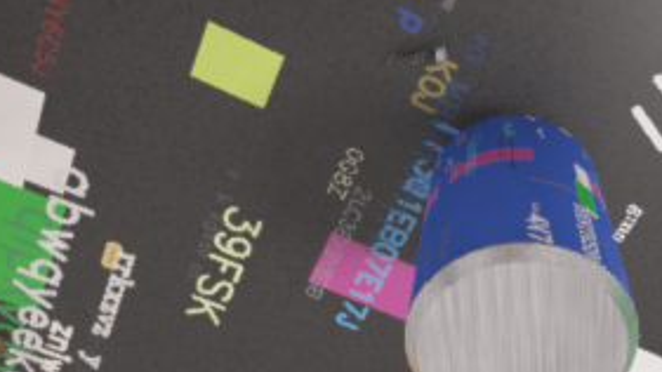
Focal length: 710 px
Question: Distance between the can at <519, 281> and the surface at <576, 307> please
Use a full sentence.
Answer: The actual distance between the can at <519, 281> and the surface at <576, 307> is close to 2.0 centimeters.

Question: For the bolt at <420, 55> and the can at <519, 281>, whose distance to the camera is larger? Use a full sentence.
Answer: Of the bolt at <420, 55> and the can at <519, 281>, the one sitting further away is the bolt.

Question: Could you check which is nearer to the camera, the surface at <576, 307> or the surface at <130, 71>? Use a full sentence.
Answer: When the surface at <576, 307> and the surface at <130, 71> are compared by distance to the camera, the closer is the surface at <576, 307>.

